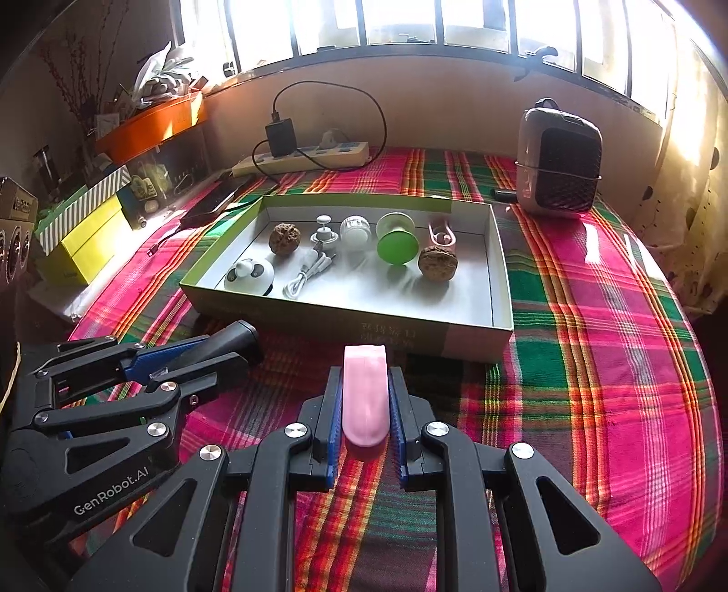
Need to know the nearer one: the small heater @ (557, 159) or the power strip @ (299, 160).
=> the small heater
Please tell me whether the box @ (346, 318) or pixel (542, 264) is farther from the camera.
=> pixel (542, 264)
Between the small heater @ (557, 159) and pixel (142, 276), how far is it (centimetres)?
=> 51.4 centimetres
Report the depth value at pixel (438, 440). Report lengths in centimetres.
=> 7.2 centimetres
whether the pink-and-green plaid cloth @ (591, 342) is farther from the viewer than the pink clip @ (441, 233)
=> no
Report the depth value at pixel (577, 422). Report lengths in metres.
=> 0.122 metres
